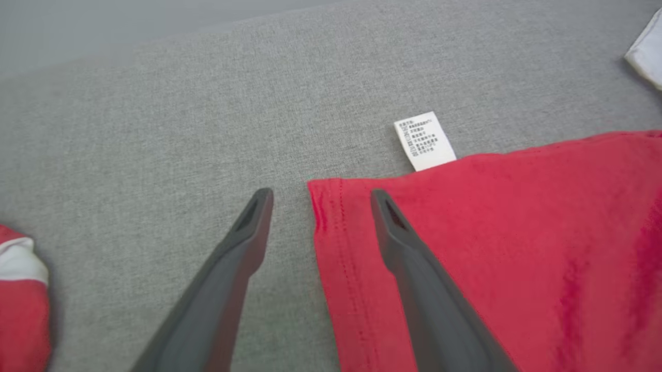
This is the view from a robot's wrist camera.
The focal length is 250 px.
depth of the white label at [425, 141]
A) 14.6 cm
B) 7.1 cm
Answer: A
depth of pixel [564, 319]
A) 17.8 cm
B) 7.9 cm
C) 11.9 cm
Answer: C
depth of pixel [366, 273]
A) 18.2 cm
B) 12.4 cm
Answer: B
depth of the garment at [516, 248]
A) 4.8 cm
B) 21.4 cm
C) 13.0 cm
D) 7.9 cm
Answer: C
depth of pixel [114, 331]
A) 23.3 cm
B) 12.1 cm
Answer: B
